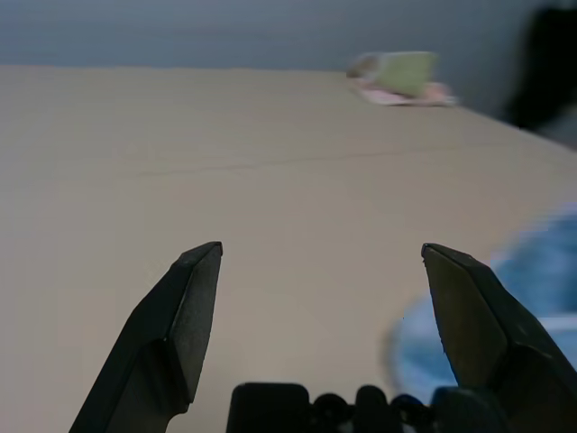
camera range gap the point at (314, 158) over the point at (432, 351): 28.5cm.
the point at (435, 266) depth value: 11.4cm.
the point at (470, 192) distance to camera: 50.2cm.
the point at (468, 78) distance to camera: 139.5cm.
farther item, the point at (436, 344) vs the point at (122, 240): The point at (122, 240).
